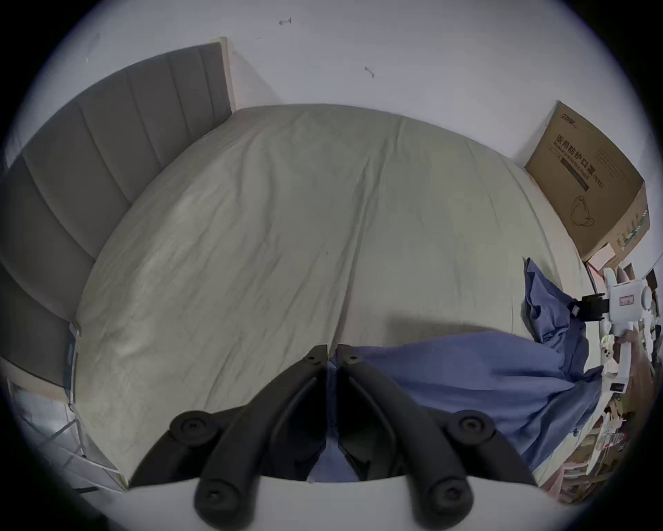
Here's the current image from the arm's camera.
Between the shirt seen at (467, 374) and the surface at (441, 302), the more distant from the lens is the surface at (441, 302).
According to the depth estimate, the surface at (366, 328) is 20.0 cm from the camera.
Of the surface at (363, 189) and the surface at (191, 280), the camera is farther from the surface at (363, 189).
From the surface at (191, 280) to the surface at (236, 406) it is 16.4 cm.
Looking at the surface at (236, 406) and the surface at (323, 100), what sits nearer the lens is the surface at (236, 406).
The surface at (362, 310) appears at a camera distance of 21.0 cm.
